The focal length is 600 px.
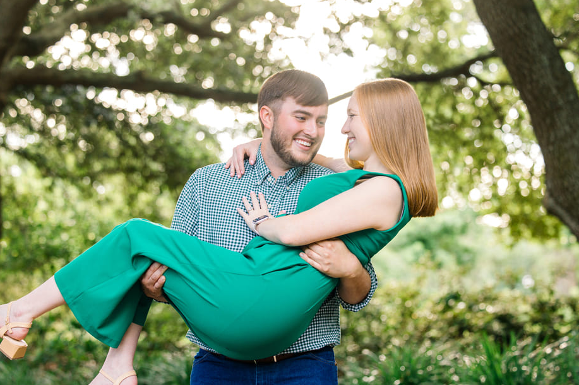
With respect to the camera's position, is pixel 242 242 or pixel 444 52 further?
pixel 444 52

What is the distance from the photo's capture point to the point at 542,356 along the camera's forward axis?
439cm

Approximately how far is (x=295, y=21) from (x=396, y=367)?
547 cm

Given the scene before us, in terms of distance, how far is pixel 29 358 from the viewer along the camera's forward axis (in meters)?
5.64

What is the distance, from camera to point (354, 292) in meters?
2.25

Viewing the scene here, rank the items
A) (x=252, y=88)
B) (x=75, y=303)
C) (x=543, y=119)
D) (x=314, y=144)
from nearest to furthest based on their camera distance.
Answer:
(x=75, y=303) → (x=314, y=144) → (x=543, y=119) → (x=252, y=88)

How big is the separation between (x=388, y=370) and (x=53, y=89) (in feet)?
21.4

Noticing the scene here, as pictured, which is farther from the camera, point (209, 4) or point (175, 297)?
point (209, 4)

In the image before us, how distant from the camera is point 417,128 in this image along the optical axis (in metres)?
2.31

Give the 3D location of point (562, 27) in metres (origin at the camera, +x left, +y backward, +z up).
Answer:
(-3.60, -8.09, 2.18)

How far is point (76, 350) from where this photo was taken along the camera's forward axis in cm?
532

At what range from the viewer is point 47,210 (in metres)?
9.50

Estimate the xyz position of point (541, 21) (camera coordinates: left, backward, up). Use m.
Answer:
(-2.02, -4.91, 1.38)

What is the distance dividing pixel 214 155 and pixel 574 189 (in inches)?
263

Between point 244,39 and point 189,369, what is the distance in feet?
17.3

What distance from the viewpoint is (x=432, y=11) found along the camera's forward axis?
8.99 metres

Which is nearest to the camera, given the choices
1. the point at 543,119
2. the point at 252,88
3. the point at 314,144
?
the point at 314,144

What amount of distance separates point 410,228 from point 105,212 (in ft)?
62.0

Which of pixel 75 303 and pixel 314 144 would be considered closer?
pixel 75 303

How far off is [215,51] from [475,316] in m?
5.05

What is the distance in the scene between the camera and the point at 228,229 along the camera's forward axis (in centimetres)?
241

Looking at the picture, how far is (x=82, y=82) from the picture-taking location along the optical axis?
7.60m

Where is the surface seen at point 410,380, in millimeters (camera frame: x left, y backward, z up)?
(-894, -4412, -1401)
